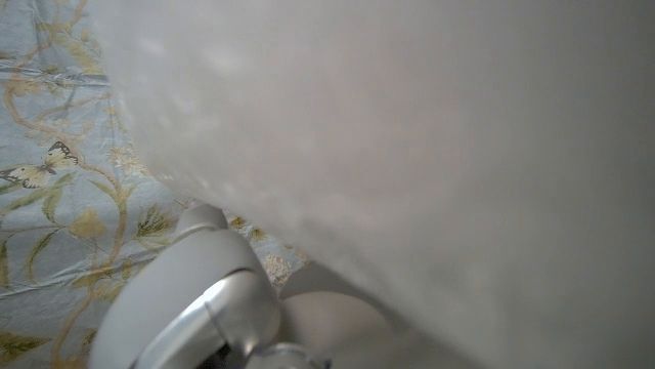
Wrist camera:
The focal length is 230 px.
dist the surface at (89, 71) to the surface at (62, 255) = 31.9 cm
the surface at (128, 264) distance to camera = 38.0 cm
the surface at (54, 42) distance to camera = 41.8 cm
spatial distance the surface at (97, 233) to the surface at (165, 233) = 8.9 cm
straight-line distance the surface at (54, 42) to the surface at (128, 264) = 40.1 cm
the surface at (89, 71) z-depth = 43.5 cm
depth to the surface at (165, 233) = 41.8 cm
